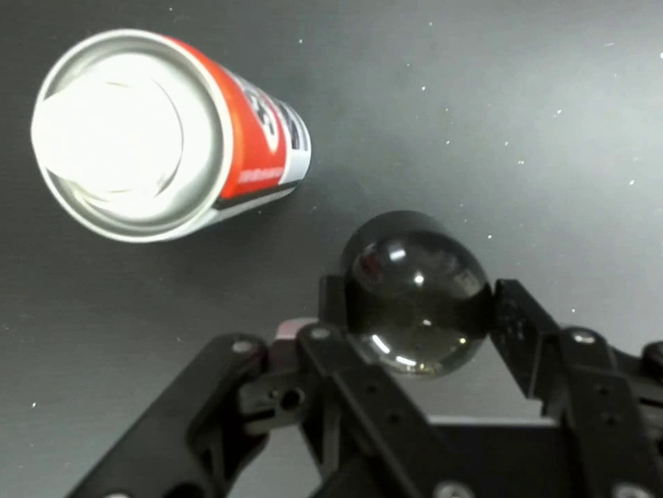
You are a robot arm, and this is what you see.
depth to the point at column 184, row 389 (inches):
3.9
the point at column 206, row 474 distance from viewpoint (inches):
3.2
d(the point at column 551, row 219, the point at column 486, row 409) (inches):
4.3
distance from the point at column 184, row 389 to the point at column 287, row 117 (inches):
5.5
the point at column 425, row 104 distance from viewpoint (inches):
9.9
